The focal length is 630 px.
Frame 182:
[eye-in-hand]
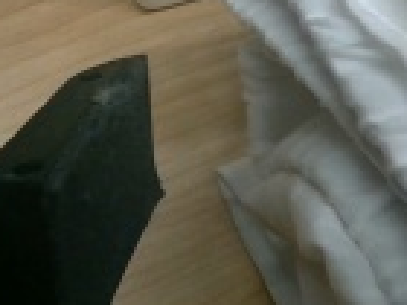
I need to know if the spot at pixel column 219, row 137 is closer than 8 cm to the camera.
no
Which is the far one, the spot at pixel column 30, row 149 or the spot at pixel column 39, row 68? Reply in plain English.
The spot at pixel column 39, row 68 is the more distant one.
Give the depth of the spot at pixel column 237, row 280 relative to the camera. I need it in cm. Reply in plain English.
Depth: 15.2 cm.
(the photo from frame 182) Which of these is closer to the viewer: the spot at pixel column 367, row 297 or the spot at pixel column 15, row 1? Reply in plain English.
Going with the spot at pixel column 367, row 297.
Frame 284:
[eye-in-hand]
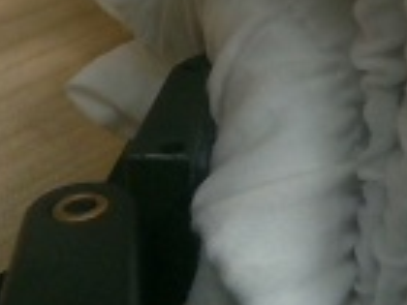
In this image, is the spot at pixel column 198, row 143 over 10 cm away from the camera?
no
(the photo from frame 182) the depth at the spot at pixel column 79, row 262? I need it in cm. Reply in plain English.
Close to 7.4 cm.
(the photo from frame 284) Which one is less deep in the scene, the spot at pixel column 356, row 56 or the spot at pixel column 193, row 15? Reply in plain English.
Looks like the spot at pixel column 356, row 56.
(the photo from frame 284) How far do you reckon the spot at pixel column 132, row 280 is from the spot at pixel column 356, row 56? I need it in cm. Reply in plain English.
Around 3.5 cm.
